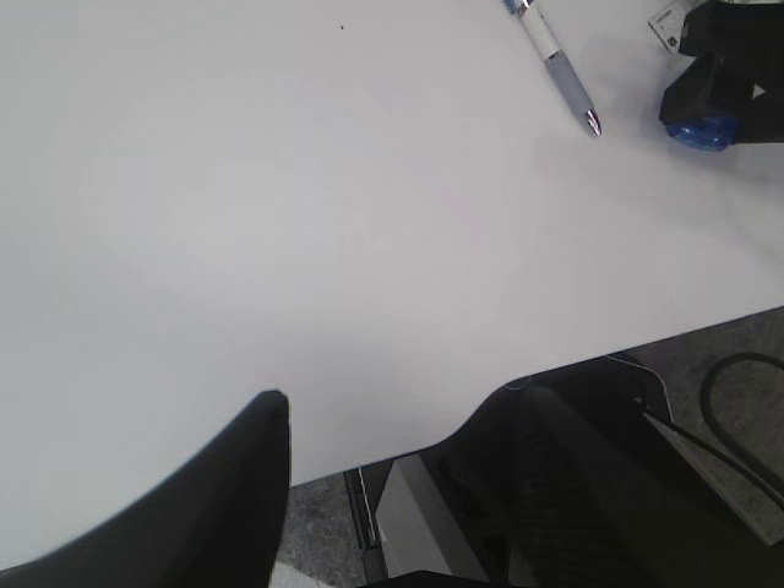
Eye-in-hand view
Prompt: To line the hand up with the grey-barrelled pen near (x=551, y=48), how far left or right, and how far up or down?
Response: Right: 9.1 centimetres and up: 6.9 centimetres.

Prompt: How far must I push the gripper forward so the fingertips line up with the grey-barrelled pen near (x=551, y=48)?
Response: ~28.6 centimetres.

